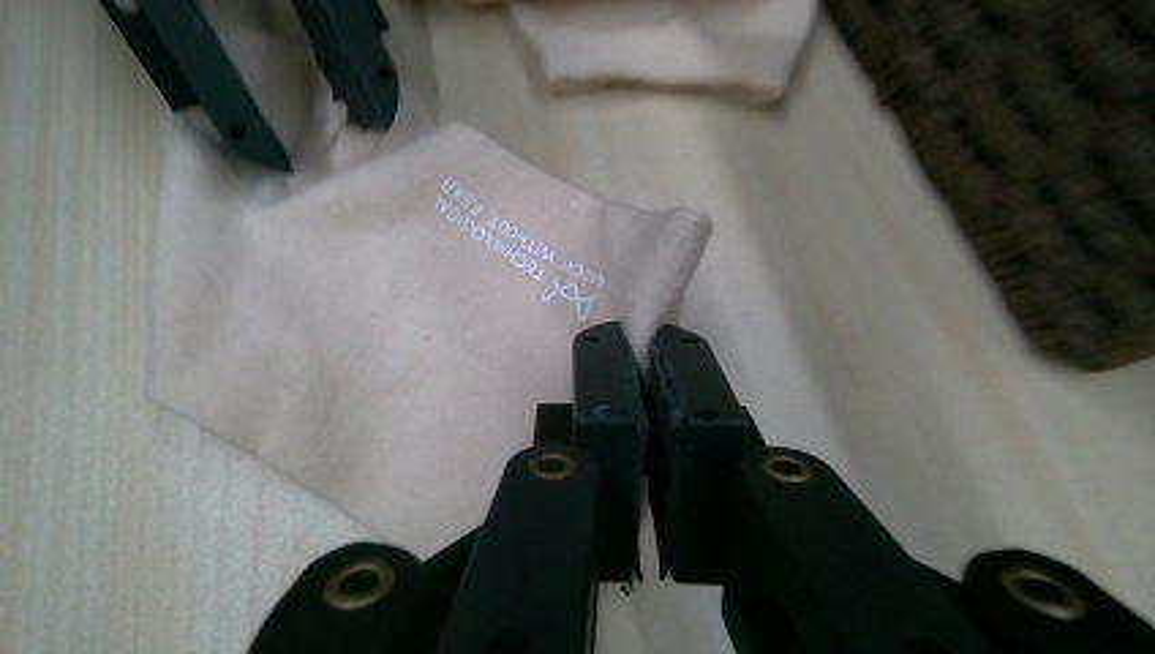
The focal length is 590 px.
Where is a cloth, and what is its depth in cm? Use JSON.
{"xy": [382, 282], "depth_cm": 11.2}
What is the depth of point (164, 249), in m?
0.103
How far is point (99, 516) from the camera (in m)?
0.110
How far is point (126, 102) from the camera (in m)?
0.146
